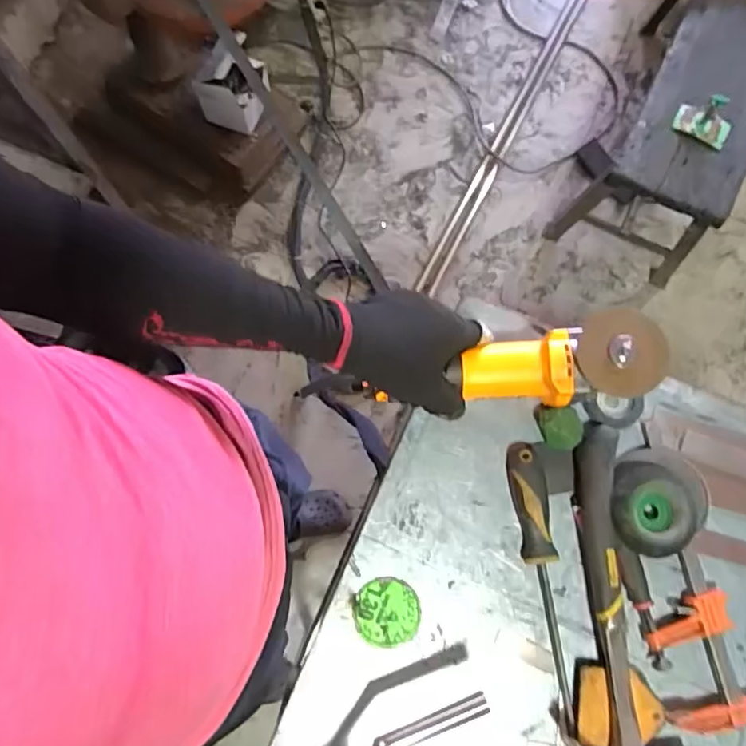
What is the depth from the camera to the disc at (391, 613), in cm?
55.7
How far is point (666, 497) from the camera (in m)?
0.54
